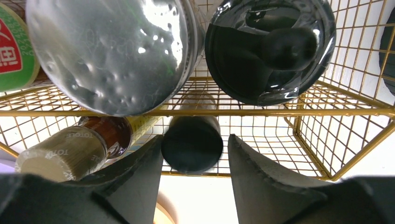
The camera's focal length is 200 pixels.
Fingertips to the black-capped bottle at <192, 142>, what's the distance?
3.1 cm.
